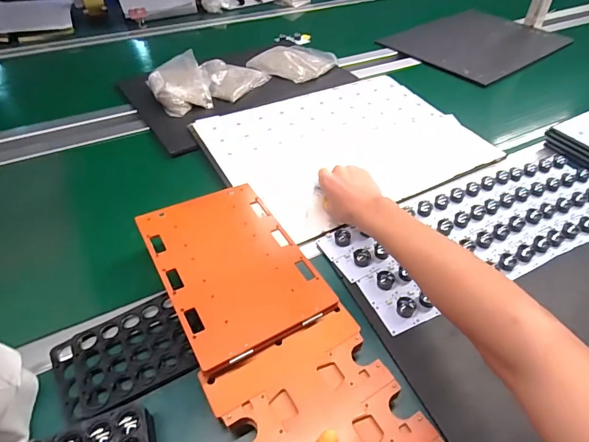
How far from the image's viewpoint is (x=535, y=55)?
102.7cm

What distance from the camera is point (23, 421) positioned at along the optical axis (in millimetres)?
368

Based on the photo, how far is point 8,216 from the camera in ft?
2.213

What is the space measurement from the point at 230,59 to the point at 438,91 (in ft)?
2.426

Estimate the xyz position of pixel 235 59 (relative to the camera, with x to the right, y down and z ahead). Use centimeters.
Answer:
(-20.1, -56.0, 132.7)

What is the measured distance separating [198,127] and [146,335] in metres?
0.424

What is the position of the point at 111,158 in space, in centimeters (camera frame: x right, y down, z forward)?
(-33.3, -11.4, 70.9)

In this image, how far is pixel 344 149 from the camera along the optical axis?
679mm

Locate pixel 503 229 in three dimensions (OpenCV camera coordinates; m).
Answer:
(0.299, 0.012, 0.528)

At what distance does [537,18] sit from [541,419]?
1.272 meters

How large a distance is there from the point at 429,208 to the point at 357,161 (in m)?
0.156

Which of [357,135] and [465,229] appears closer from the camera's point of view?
[465,229]

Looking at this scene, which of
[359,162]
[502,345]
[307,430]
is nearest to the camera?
[502,345]

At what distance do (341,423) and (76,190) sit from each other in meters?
0.598

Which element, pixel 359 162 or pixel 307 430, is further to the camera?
pixel 359 162

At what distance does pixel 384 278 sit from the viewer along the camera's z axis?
472 mm

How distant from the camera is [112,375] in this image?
410 mm

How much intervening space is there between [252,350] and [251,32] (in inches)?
47.98

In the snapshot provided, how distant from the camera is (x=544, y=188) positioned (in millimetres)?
594

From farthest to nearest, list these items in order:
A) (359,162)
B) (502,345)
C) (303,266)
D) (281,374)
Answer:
(359,162)
(303,266)
(281,374)
(502,345)

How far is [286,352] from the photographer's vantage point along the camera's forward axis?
1.296 feet

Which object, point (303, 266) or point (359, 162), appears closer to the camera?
point (303, 266)

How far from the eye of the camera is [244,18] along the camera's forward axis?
1.305 m
